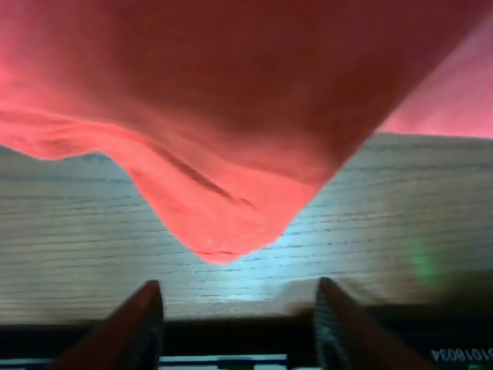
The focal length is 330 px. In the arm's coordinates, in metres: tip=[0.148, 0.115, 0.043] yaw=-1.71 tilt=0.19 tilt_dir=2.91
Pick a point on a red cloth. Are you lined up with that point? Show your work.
Red cloth: pixel (230, 94)
Going straight down, the gripper lands at: (240, 196)
Error right in the picture ≈ -0.003 m
Error up in the picture ≈ 0.043 m
Picture right, in the arm's axes = (cos(yaw), sin(yaw)) = (cos(-1.71), sin(-1.71)) = (-0.139, -0.990)
Picture up, in the arm's axes = (-sin(yaw), cos(yaw)) = (0.990, -0.139)
Move = error right · picture right + error up · picture up = -0.003 · (-0.139, -0.990) + 0.043 · (0.990, -0.139) = (0.043, -0.003) m
Goal = tip + move = (0.148, 0.115) + (0.043, -0.003) = (0.191, 0.112) m
Distance to move = √(0.043² + (-0.003)²) = 0.043 m
Lined up (within 0.02 m)? 0.043 ≥ 0.02, so no
